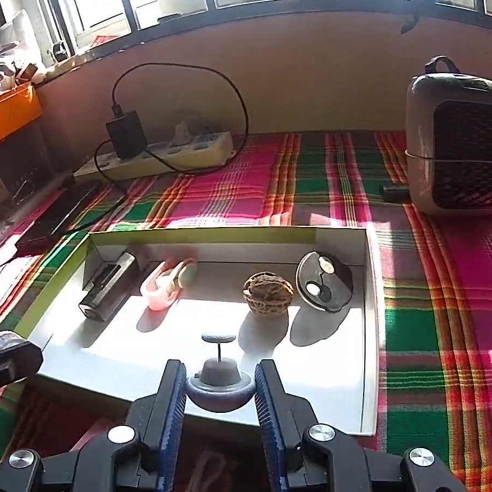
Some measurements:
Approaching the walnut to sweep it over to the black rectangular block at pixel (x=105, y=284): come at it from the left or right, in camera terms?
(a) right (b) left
a

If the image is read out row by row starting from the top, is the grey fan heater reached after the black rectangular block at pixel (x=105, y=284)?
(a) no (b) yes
a

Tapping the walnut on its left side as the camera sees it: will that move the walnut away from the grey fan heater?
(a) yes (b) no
b

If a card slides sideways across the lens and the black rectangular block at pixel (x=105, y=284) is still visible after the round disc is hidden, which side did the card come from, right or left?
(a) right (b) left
a

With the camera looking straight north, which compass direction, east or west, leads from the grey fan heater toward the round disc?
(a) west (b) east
a

